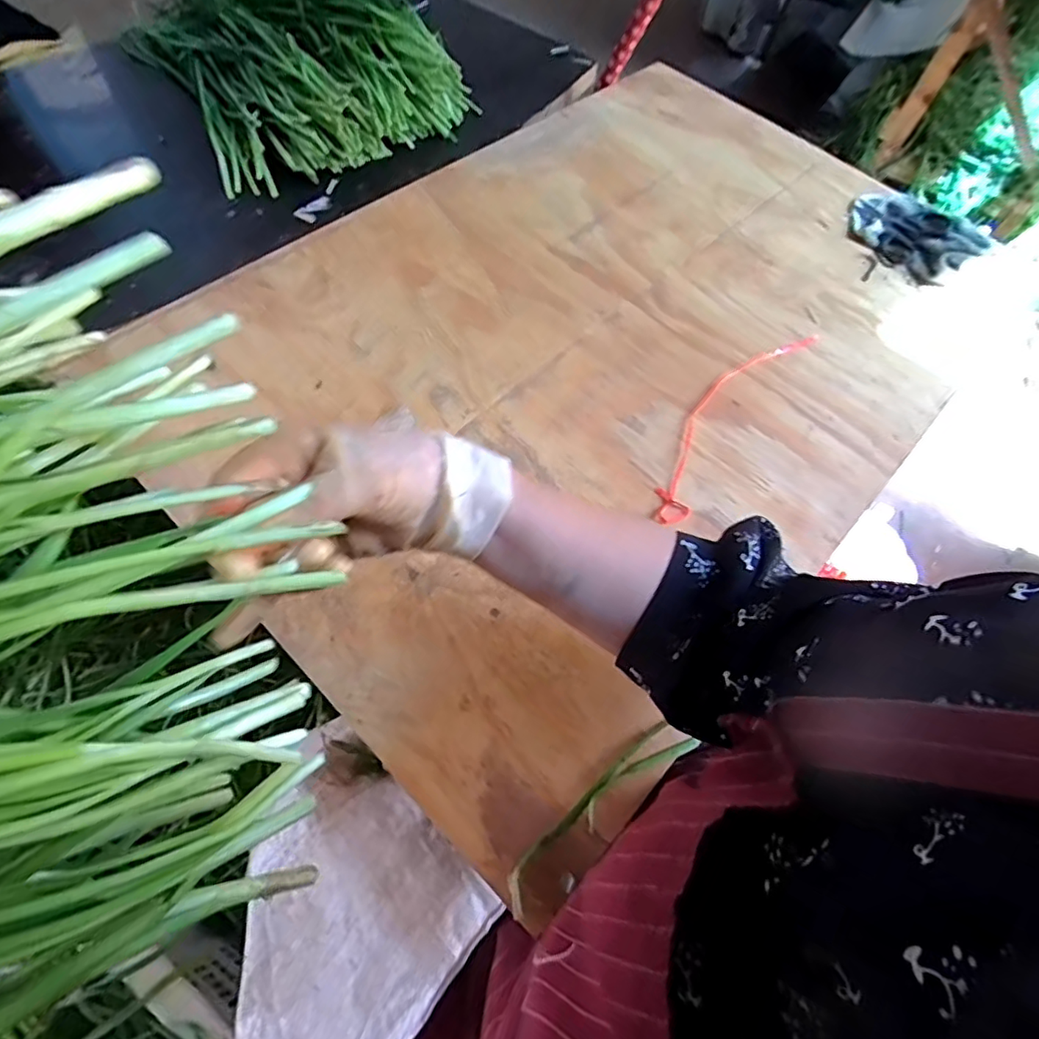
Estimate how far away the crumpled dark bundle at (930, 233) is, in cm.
70.3
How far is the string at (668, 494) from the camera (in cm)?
56.4
